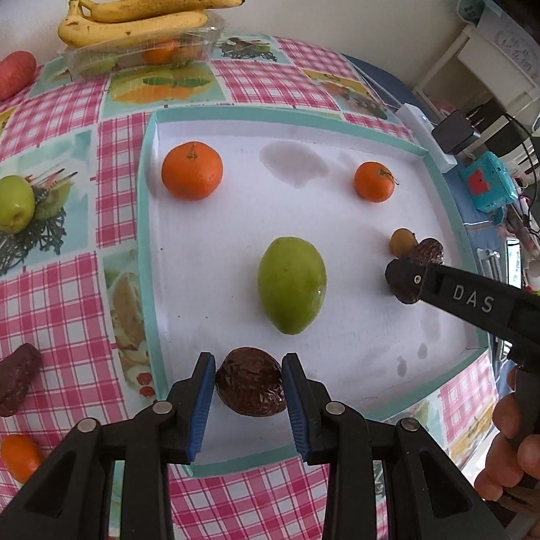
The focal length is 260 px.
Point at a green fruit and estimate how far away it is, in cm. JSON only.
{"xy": [293, 272], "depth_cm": 12.8}
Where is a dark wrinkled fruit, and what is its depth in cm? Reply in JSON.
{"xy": [249, 381], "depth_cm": 11.7}
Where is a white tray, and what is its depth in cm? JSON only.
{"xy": [200, 252], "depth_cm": 15.5}
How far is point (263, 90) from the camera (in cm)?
20.1
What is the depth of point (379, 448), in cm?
6.1
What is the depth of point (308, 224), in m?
0.176
